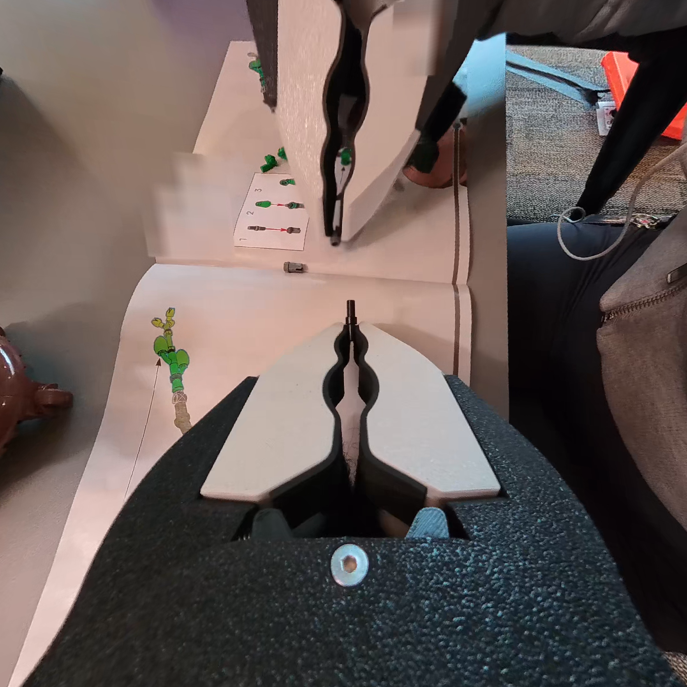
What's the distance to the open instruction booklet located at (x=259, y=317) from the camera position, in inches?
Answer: Maybe 6.7 inches.
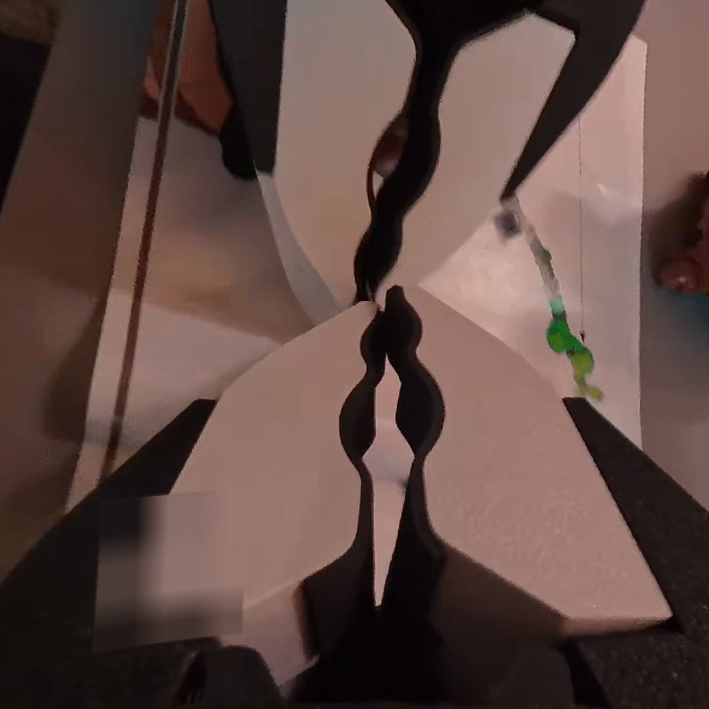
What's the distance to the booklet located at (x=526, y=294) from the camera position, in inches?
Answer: Maybe 7.9 inches.
